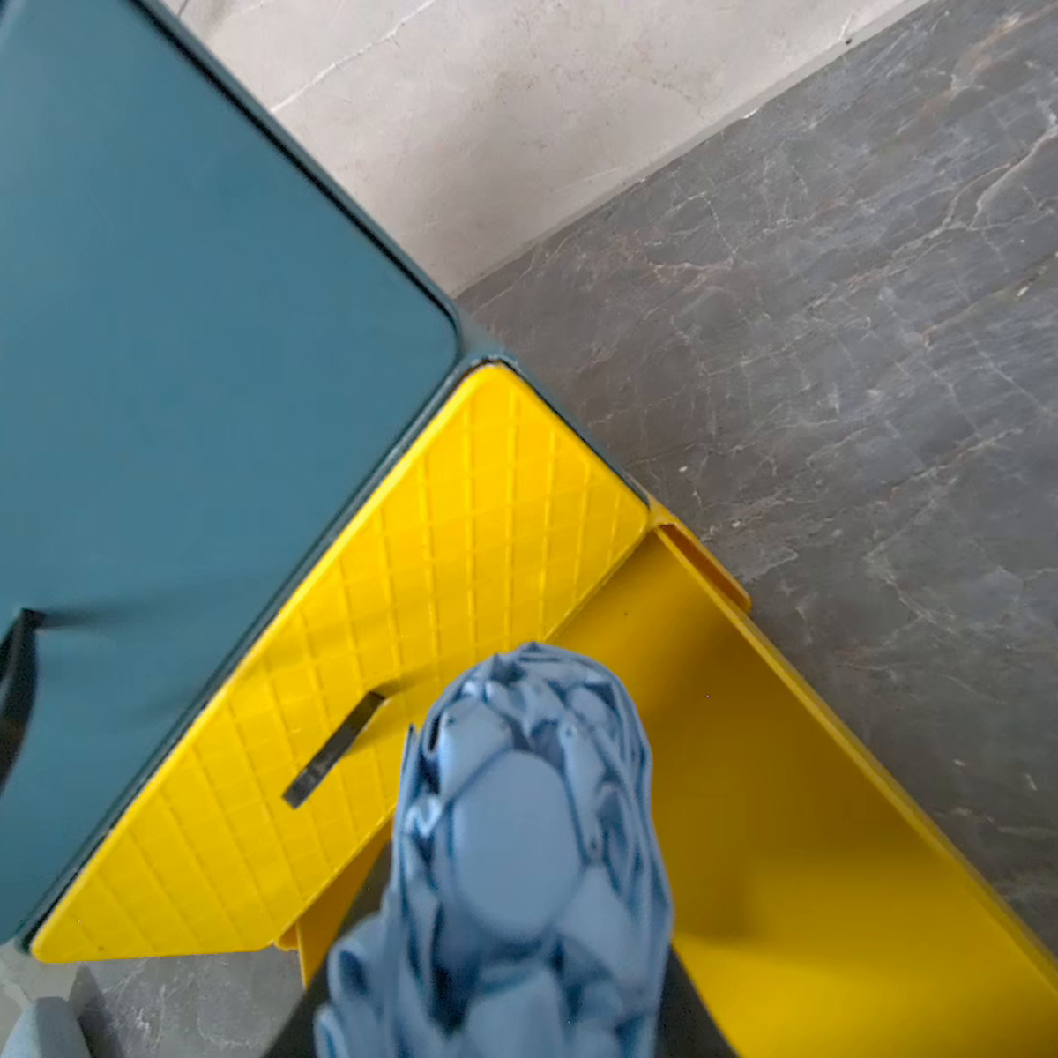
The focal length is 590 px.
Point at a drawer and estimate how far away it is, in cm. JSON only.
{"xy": [497, 523], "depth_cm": 13.8}
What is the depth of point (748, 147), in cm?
31.1
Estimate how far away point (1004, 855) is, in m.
0.149
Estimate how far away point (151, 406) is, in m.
0.094
